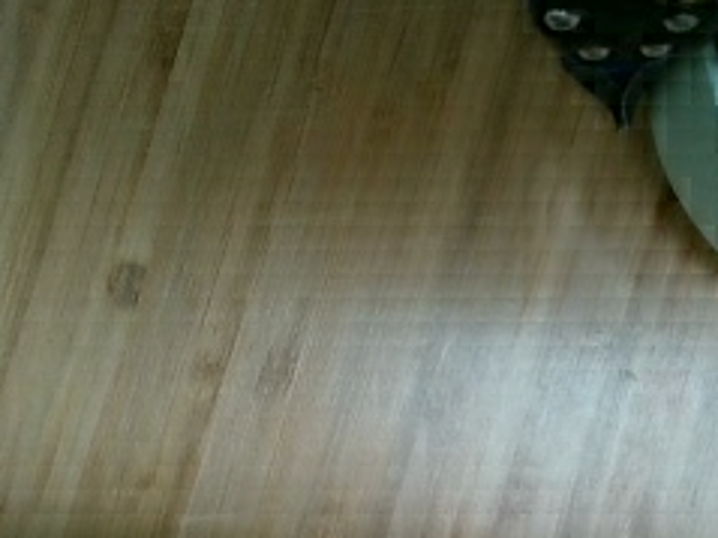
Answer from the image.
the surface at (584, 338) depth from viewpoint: 199 mm.
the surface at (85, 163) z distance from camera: 213 mm.
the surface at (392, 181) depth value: 205 mm.
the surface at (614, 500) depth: 197 mm.
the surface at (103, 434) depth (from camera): 210 mm.
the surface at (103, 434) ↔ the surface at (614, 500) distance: 112 mm.
